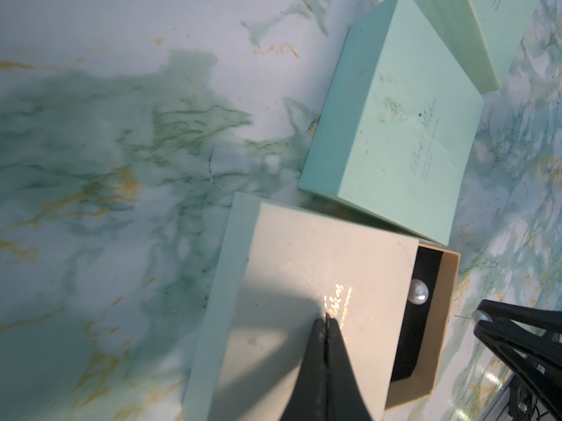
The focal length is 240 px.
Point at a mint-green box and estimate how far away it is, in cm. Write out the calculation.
Pixel: (395, 134)
Opposite edges: (372, 215), (433, 28)
Apparent span = sqrt((433 - 372)**2 + (215 - 28)**2) = 197 px
True span ~ 9.2 cm
Distance = focal length * true span / apparent span = 240 * 9.2 / 197 = 11.2 cm
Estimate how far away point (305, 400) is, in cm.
6.0
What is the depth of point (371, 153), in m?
0.103
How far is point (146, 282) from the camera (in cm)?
9.2
